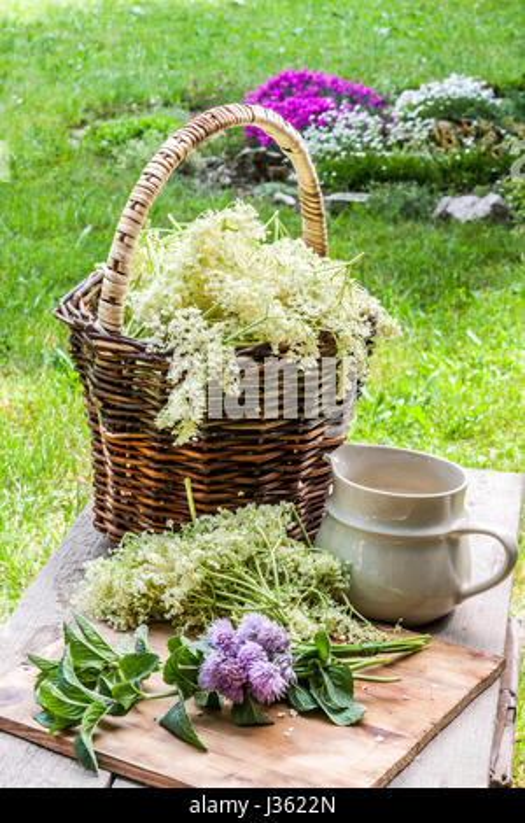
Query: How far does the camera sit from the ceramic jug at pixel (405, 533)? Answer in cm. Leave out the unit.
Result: 129.0
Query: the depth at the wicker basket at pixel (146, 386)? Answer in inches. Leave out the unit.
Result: 53.3
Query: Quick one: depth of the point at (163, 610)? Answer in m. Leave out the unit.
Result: 1.321
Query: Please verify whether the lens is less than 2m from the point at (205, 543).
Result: yes
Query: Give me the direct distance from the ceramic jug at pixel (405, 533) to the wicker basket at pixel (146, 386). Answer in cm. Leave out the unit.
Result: 26.7
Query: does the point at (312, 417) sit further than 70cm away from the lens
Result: yes
